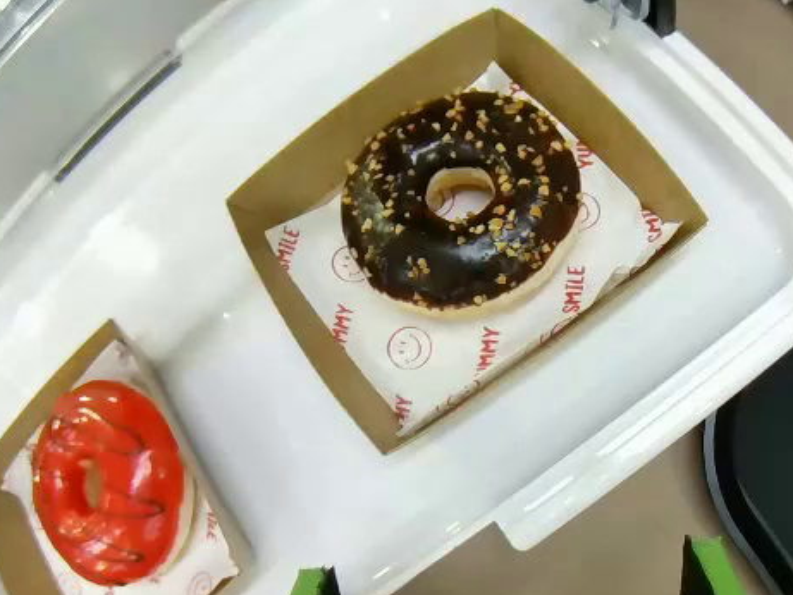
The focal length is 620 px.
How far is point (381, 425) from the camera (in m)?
0.237
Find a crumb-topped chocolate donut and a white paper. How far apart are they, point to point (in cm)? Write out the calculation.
Crumb-topped chocolate donut: at (468, 138), depth ≈ 22.7 cm
White paper: at (424, 361), depth ≈ 24.5 cm
Difference in the image plane ≈ 8.7 cm
Depth difference = 24.5 - 22.7 = 1.8 cm
Distance = √(difference in the image plane² + depth difference²) = √(8.7² + 1.8²) = 8.9 cm
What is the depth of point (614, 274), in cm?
23.5
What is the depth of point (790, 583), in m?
0.220
